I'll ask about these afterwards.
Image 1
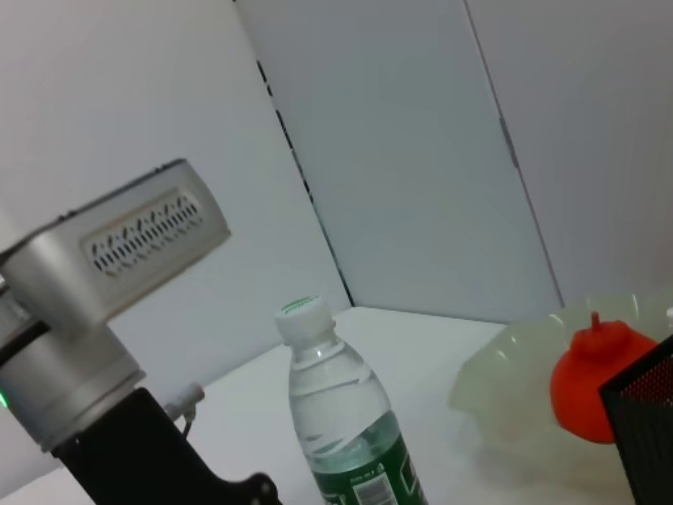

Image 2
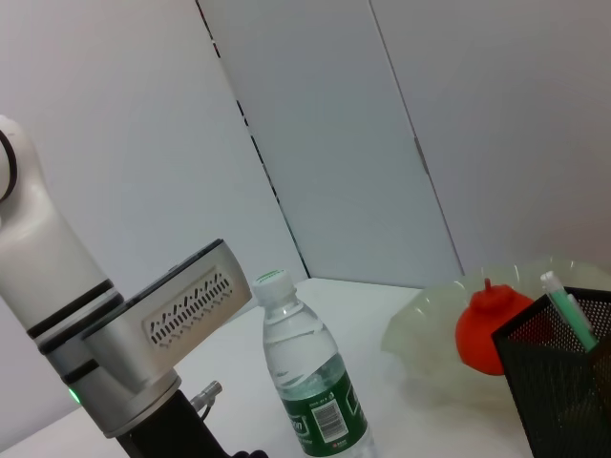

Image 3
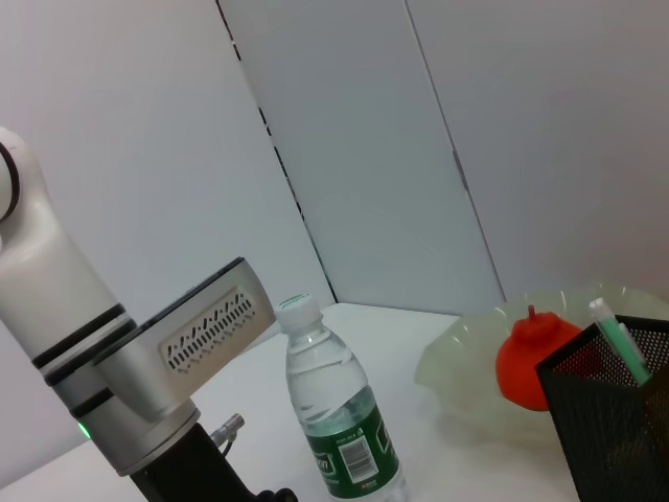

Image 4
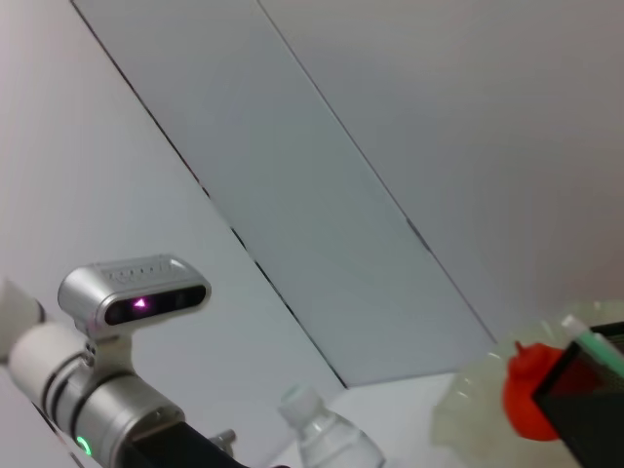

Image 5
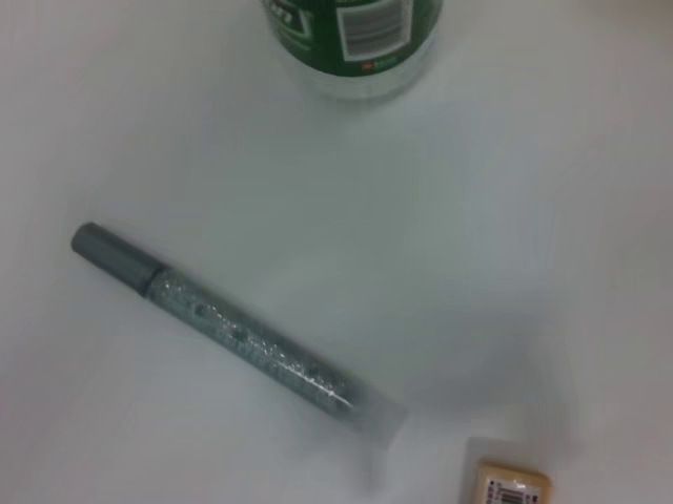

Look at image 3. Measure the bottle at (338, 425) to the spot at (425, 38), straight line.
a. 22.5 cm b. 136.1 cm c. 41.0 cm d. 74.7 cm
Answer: c
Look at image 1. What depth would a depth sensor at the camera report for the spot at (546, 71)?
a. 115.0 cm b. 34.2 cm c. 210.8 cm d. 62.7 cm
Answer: d
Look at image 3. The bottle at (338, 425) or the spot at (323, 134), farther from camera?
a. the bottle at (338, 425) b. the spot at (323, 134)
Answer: b
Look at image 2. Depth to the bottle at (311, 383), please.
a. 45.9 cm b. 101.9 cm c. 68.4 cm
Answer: a
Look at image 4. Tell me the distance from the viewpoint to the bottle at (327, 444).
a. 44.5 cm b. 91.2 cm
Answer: a
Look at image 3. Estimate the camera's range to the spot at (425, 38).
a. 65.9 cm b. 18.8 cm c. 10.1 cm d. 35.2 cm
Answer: a
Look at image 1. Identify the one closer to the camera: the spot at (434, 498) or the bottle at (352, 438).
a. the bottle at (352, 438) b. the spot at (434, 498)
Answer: a
